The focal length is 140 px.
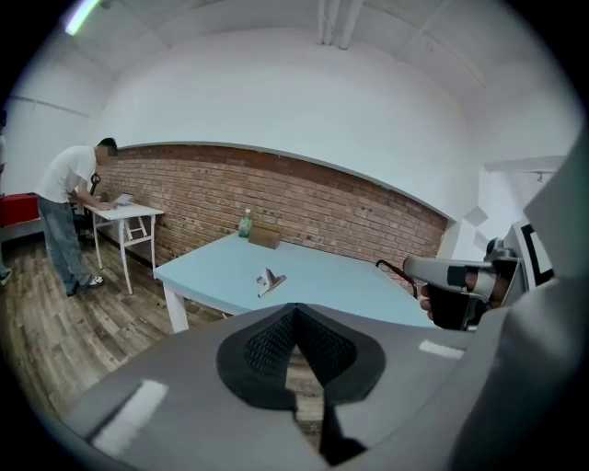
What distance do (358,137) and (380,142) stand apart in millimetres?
187

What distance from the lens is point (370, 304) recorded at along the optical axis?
1.632ft

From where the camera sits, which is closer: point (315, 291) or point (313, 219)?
point (315, 291)

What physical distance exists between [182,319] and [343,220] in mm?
1178

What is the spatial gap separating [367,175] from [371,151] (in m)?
0.193

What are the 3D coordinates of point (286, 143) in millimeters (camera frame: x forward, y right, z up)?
(858, -58, 639)

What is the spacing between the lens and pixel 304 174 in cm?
102.2

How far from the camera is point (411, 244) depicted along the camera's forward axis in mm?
1116

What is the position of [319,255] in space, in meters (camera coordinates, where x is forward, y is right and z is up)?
(0.995, 0.181, -0.149)

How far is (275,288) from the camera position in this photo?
1.594 feet

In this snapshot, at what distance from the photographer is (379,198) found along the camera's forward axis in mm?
1048

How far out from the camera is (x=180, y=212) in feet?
3.532

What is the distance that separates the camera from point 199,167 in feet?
3.302

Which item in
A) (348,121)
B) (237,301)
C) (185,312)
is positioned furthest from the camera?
(348,121)

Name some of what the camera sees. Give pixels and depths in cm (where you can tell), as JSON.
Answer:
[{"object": "person", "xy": [69, 212]}, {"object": "small white table", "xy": [128, 216]}, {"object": "green bottle", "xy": [244, 224], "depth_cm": 91.6}]

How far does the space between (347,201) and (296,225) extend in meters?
0.455

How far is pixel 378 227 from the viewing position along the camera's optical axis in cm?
109.2

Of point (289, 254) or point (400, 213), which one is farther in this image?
point (400, 213)
